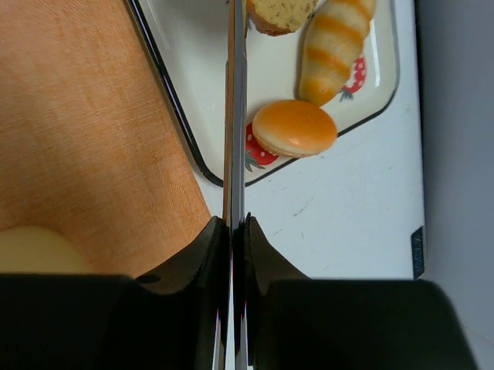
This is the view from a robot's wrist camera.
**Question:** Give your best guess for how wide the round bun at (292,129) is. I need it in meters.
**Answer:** Best guess: 0.055 meters.

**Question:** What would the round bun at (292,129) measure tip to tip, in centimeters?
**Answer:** 7.9 centimeters end to end.

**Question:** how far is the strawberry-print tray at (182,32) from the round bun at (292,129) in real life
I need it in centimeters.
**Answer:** My estimate is 11.8 centimeters.

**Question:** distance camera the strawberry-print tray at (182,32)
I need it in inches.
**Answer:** It's roughly 9.4 inches from the lens.

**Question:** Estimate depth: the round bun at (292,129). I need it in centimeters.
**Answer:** Maybe 26.2 centimeters.

